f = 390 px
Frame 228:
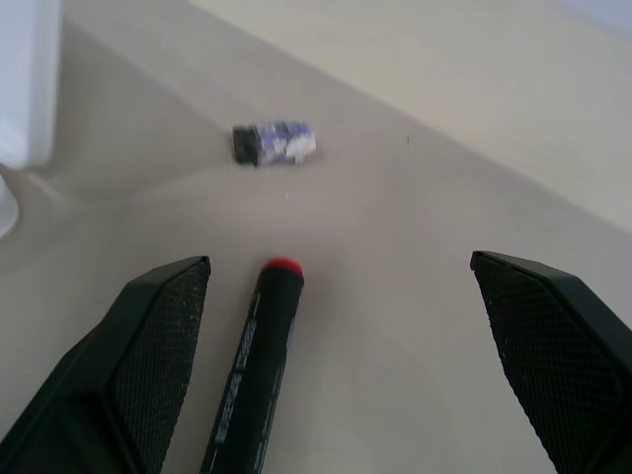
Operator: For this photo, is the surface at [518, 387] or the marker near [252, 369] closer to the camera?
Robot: surface at [518, 387]
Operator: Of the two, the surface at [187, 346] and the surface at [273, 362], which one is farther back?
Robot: surface at [273, 362]
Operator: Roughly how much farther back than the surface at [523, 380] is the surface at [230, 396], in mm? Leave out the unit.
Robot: 51
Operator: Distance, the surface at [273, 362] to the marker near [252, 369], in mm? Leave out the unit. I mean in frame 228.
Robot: 8
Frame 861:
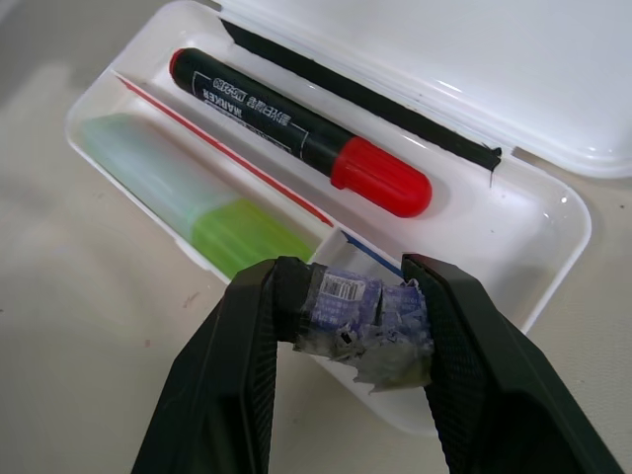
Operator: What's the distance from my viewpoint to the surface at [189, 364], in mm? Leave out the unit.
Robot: 64
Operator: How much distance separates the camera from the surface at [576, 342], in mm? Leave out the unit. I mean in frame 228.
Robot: 63
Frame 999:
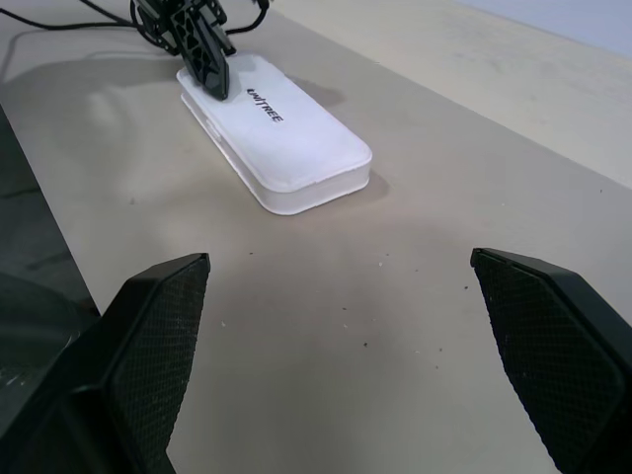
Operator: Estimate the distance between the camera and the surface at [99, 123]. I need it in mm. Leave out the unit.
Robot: 325
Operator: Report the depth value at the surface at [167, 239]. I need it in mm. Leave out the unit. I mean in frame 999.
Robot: 239
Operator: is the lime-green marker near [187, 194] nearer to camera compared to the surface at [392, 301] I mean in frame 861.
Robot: No.
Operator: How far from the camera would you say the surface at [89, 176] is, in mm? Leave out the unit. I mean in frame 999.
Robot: 276
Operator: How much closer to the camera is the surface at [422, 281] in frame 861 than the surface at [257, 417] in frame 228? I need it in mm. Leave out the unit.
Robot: 41
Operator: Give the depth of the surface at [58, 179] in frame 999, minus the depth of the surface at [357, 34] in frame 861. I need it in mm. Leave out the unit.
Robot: 134
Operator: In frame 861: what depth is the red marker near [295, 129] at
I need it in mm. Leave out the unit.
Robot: 140
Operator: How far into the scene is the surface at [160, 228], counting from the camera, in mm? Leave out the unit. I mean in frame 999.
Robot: 244
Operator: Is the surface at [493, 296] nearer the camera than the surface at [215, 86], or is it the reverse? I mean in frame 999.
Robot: surface at [493, 296]
